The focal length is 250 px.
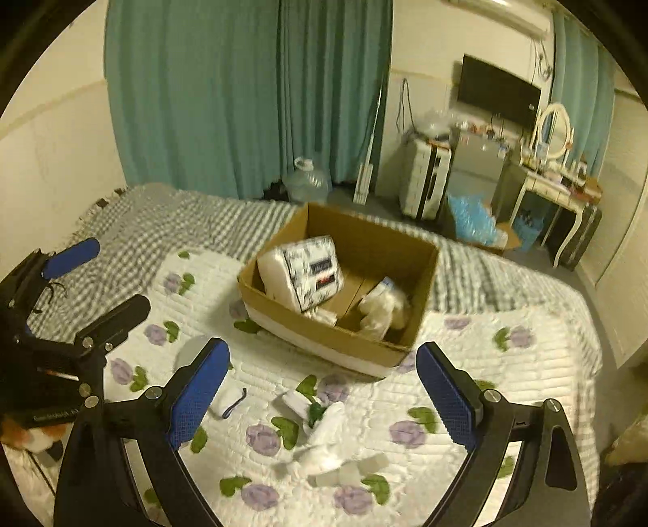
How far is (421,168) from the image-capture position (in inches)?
57.84

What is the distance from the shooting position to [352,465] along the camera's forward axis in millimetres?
217

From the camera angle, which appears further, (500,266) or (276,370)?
(500,266)

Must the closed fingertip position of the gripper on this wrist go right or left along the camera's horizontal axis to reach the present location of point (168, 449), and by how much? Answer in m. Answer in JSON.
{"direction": "left", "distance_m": 0.044}

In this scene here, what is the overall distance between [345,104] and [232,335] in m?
1.99

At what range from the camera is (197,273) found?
0.41 m

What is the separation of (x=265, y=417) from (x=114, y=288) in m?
0.35

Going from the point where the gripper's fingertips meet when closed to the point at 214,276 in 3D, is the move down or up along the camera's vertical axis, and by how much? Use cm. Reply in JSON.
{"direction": "up", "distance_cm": 3.0}

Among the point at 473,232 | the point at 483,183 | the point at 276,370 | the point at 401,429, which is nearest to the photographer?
the point at 401,429

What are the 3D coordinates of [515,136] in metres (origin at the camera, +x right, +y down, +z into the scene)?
(1.549, -1.087, 1.328)

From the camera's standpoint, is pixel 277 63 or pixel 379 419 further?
pixel 277 63

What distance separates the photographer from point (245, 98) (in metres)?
1.32

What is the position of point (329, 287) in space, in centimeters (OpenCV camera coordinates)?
(0.9, 2.0, 33.5)

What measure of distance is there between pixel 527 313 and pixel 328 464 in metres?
0.36

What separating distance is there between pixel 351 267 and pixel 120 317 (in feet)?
1.19

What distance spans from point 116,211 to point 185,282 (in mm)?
528

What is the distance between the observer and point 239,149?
4.833ft

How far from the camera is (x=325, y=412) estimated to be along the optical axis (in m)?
0.26

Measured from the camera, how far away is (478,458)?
0.04 metres

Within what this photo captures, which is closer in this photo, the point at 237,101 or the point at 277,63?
the point at 237,101

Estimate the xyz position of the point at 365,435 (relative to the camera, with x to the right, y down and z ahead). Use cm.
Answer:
(5.3, 19.9, 25.5)

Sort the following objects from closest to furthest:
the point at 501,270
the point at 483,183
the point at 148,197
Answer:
the point at 501,270, the point at 148,197, the point at 483,183

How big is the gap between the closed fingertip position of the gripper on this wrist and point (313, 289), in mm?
175

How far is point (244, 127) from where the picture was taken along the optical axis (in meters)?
1.43

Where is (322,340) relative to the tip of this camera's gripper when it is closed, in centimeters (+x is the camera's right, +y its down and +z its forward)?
(-0.1, 3.9, 14.1)

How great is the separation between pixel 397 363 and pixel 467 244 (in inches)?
51.53

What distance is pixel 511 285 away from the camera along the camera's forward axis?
409 millimetres
